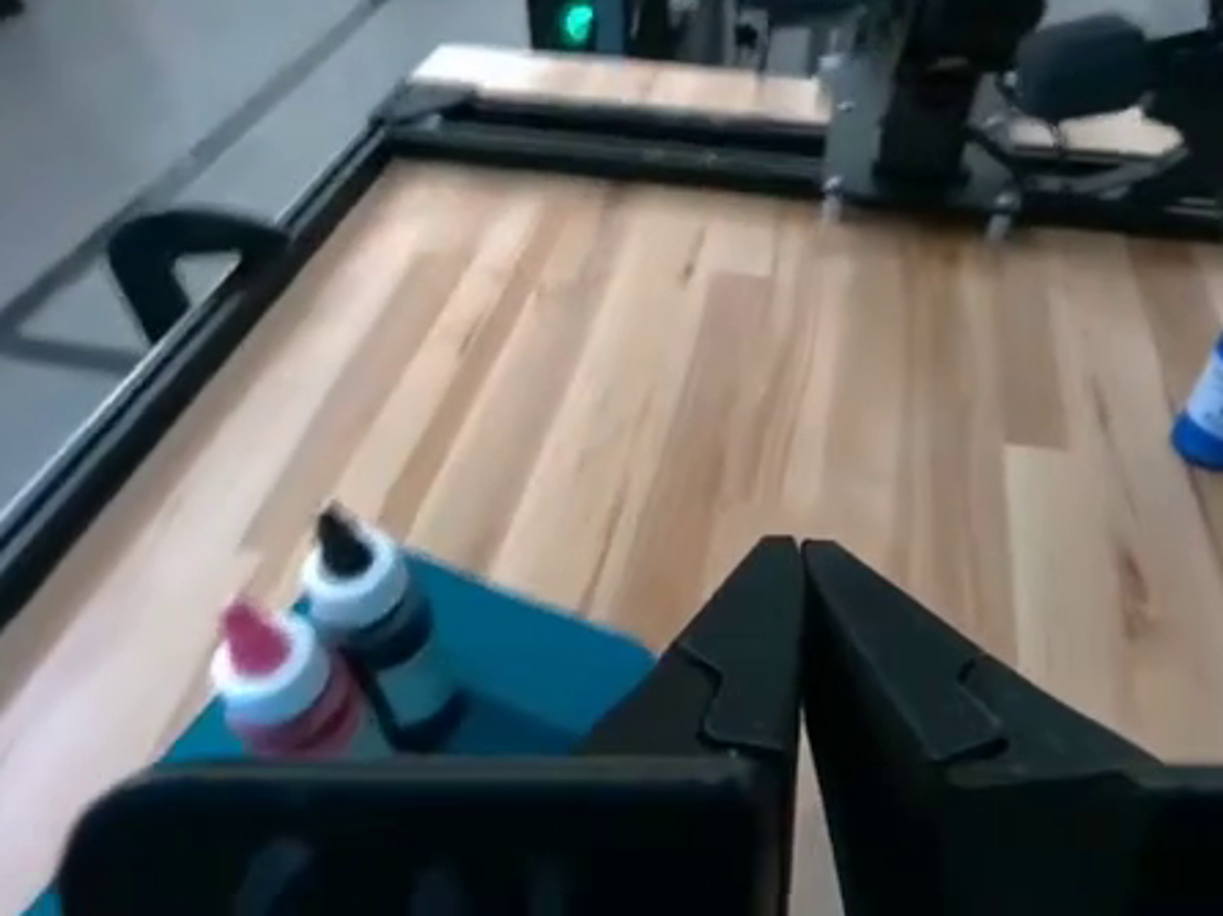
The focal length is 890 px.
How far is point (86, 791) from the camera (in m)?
0.31
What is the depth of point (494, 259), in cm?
53.8
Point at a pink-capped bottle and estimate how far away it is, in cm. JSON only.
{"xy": [289, 692], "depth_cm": 24.9}
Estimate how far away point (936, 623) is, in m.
0.08
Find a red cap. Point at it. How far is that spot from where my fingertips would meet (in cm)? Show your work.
Where the fingertips would meet: at (812, 586), depth ~ 11.0 cm
Red cap: at (259, 643), depth ~ 24.3 cm
Ahead = object depth - fingertip depth = 24.3 - 11.0 = 13.3 cm
Right of the fingertips ~ -14.0 cm
Down from the fingertips ~ 3.9 cm
Total distance = sqrt(ahead**2 + right**2 + down**2) = sqrt(13.3**2 + (-14.0)**2 + 3.9**2) = 19.7 cm
